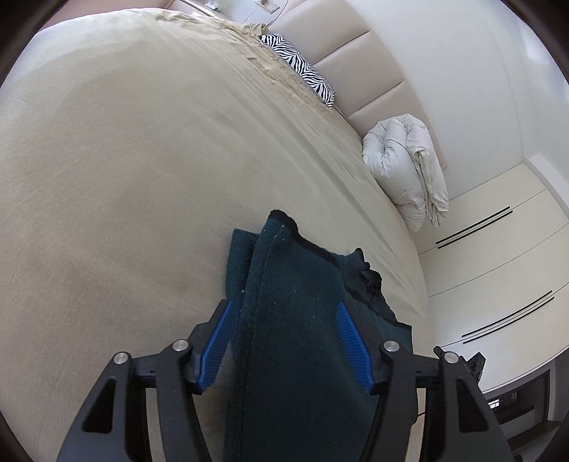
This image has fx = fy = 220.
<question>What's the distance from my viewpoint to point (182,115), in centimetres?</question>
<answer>Close to 18 centimetres.</answer>
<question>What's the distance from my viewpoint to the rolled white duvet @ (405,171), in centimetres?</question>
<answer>Close to 102 centimetres.</answer>
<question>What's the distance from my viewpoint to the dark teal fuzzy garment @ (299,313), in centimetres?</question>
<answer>Close to 18 centimetres.</answer>
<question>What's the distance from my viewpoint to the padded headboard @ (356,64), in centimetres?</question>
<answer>Close to 105 centimetres.</answer>
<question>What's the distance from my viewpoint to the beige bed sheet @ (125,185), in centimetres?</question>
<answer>Close to 11 centimetres.</answer>
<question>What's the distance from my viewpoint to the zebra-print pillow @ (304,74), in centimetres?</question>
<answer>Close to 97 centimetres.</answer>
